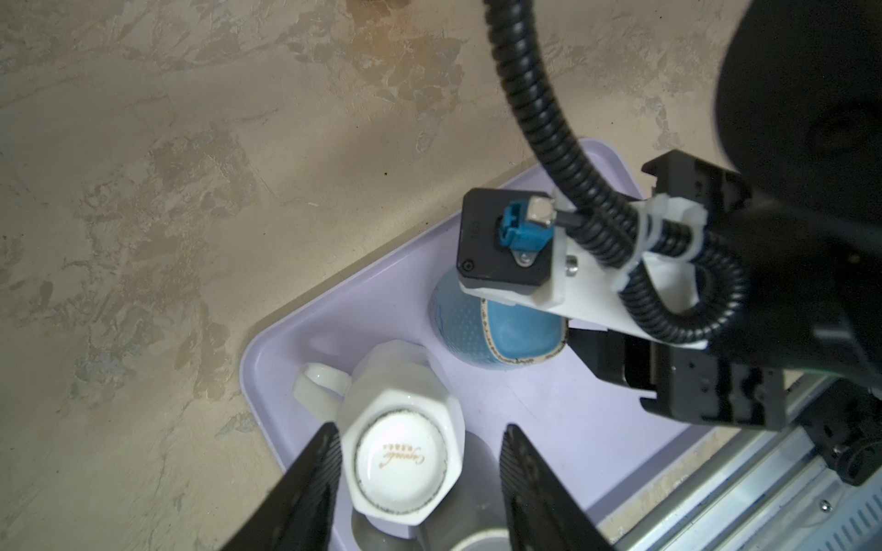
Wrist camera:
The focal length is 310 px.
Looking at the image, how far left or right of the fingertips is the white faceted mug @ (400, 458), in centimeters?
1.2 centimeters to the left.

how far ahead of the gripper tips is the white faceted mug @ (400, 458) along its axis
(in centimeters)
3.1 centimeters.

